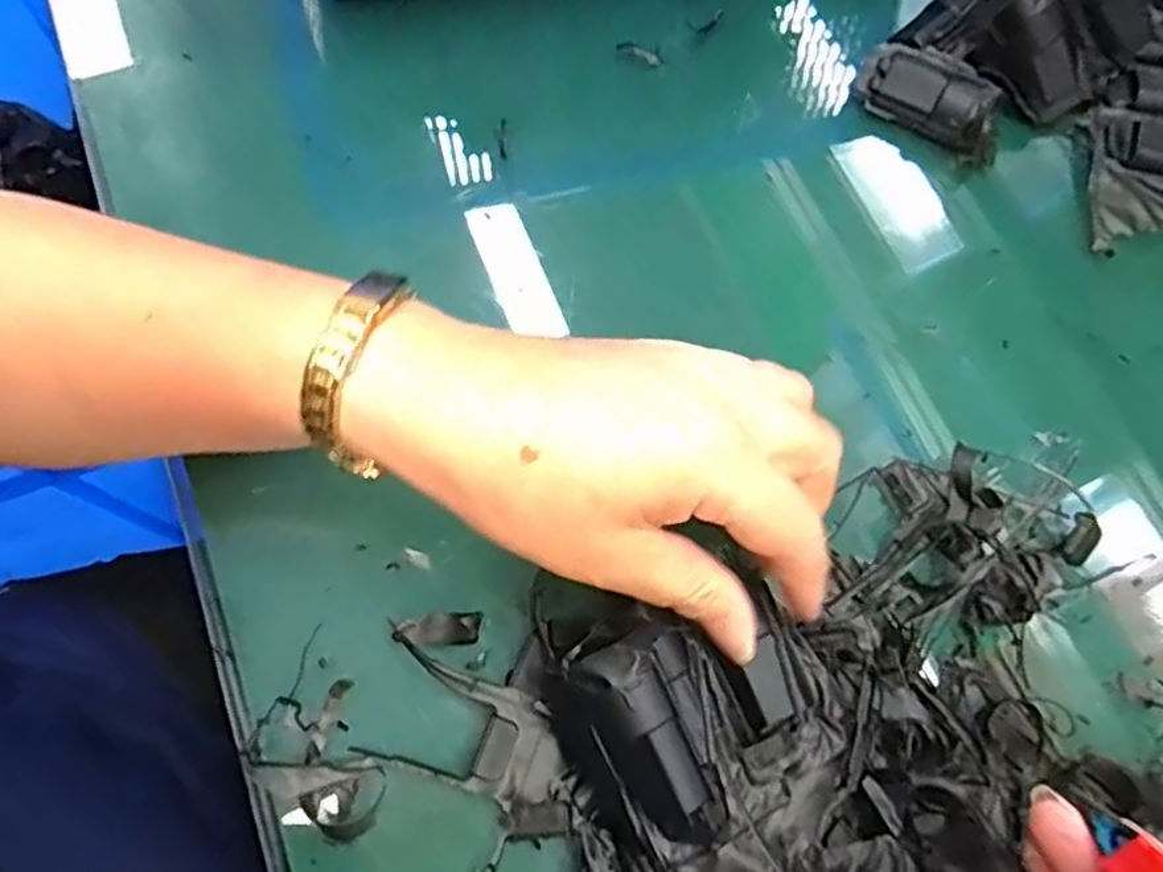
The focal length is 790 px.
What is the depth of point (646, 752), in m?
0.218
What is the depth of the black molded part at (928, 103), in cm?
36.2
